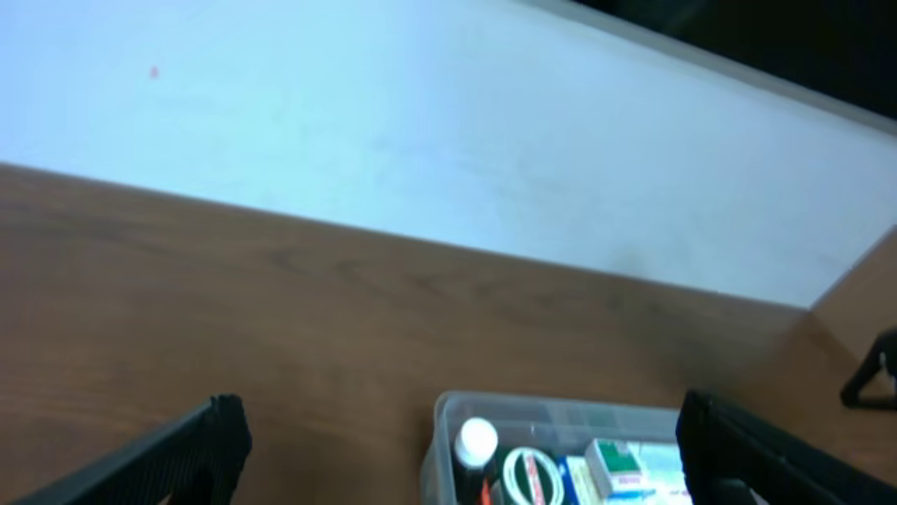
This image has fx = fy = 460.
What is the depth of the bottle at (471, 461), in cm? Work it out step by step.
Actual size ≈ 2.8 cm
Edges: (453, 461), (489, 461)
Size in pixels = 489 - 453 = 36 px
Depth = focal length * actual size / size in pixels = 460 * 2.8 / 36 = 35.8 cm
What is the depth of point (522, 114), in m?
0.617
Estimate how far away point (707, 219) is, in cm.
77.0
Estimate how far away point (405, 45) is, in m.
0.546
